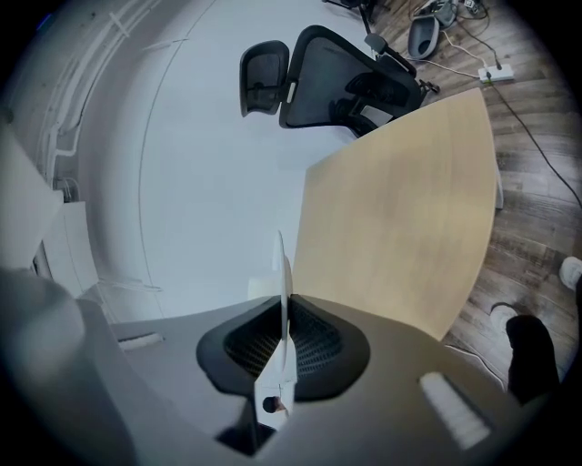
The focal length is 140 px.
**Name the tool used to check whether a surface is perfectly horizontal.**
A spirit level

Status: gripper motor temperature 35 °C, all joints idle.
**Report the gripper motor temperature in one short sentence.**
The gripper motor temperature is 35 °C.

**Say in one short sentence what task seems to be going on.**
No clear task is under way; the gripper is just held near an empty tabletop.

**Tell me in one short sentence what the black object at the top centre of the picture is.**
It is an office chair with a mesh back.

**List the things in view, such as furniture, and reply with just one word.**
Chair

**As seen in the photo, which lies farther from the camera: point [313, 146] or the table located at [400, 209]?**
point [313, 146]

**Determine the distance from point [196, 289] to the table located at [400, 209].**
147.8 centimetres

